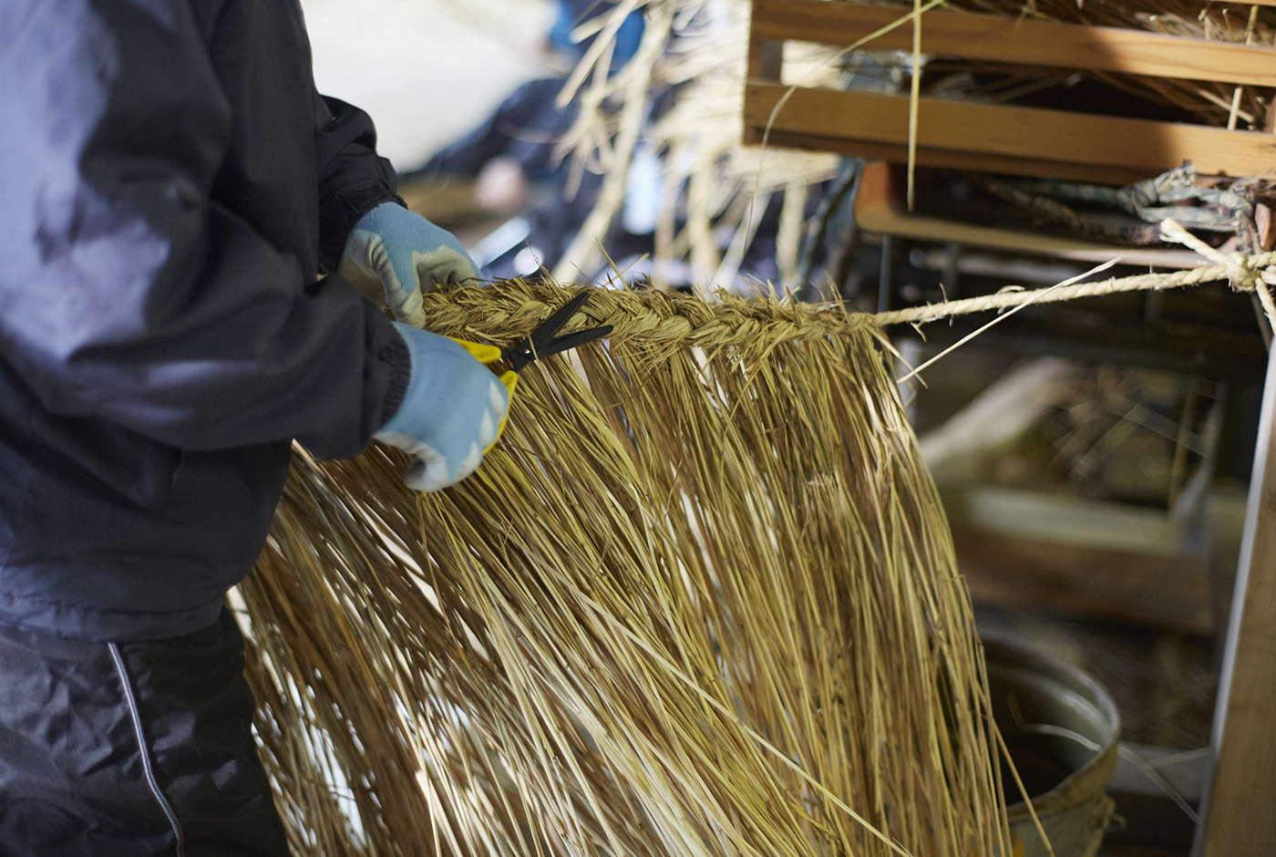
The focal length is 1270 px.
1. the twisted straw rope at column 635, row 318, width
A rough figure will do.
Around 4 cm.
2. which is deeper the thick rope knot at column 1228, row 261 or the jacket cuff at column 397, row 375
The thick rope knot.
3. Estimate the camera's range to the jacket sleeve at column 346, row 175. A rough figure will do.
Around 95 cm.
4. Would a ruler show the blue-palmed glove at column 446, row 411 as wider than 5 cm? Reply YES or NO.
YES.
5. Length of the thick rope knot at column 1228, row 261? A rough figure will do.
Around 9 cm.
